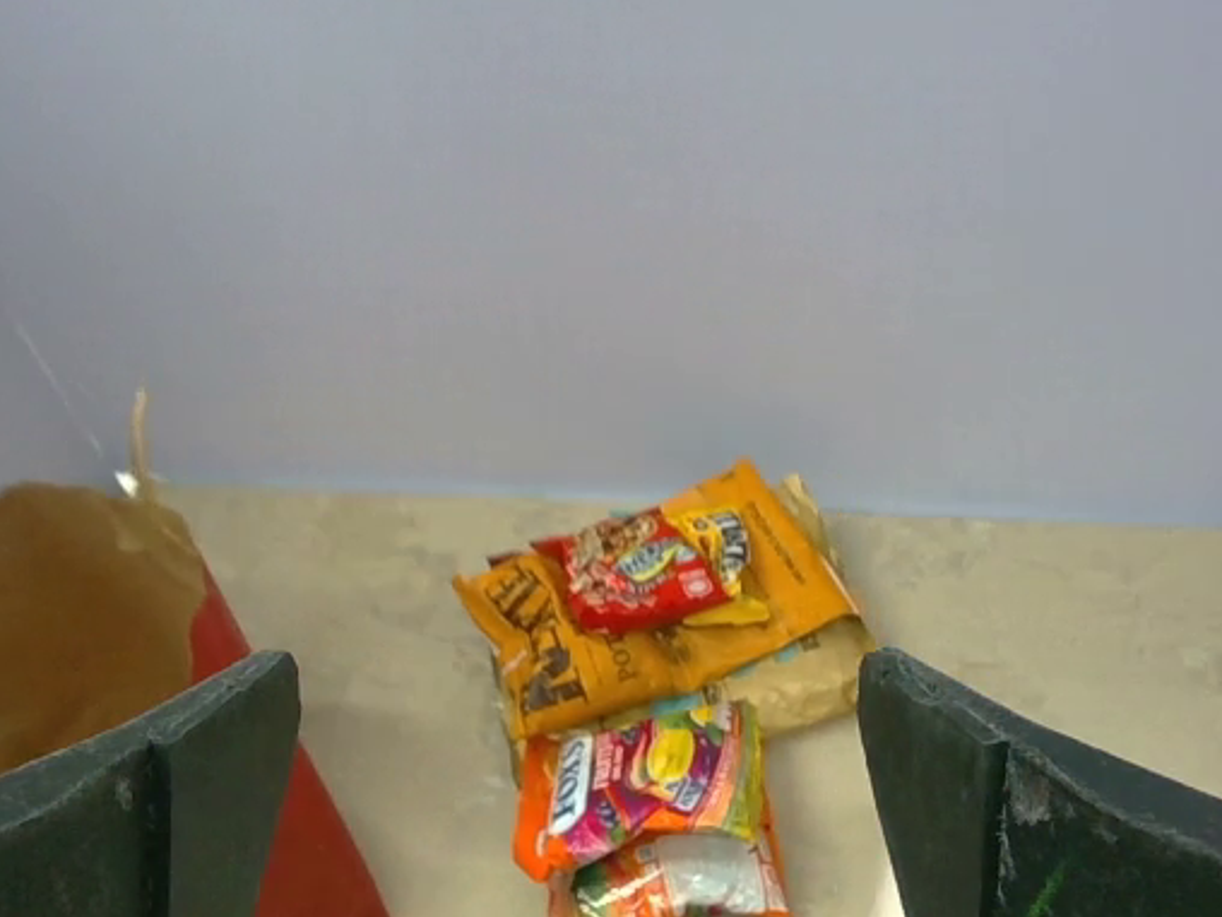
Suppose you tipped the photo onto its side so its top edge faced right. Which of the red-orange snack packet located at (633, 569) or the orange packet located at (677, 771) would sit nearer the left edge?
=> the orange packet
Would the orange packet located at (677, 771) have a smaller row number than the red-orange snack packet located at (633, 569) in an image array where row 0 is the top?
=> no
